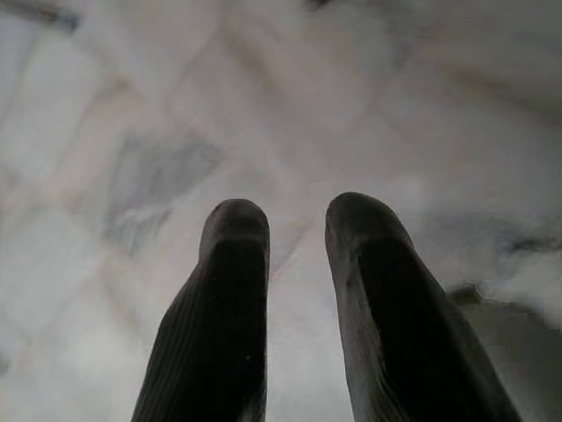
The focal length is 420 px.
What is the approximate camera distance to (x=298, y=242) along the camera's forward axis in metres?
0.651

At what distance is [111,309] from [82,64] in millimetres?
451

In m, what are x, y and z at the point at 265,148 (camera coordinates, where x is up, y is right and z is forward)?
(0.098, -0.025, 0.652)

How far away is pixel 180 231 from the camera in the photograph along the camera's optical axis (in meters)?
0.682

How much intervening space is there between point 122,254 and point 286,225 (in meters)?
0.290

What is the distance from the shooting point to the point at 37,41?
775 millimetres

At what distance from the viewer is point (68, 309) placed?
0.744m

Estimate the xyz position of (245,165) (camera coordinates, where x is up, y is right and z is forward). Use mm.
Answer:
(72, -56, 658)

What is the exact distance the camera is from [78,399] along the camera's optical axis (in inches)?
29.57

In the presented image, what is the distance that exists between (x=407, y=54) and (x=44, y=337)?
798 millimetres

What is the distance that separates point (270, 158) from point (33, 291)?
0.513 m

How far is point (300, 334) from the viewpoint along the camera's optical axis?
0.655 m

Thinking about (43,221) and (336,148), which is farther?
(43,221)

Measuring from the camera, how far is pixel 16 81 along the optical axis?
779 mm

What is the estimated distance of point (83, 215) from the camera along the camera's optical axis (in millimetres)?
729

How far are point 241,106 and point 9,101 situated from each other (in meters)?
0.480

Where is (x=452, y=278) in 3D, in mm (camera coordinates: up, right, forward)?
(-100, 253, 622)

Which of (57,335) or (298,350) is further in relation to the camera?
(57,335)

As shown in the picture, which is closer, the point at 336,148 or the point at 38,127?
the point at 336,148

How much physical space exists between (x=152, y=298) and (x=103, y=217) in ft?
0.541

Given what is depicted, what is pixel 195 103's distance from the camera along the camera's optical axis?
675 mm
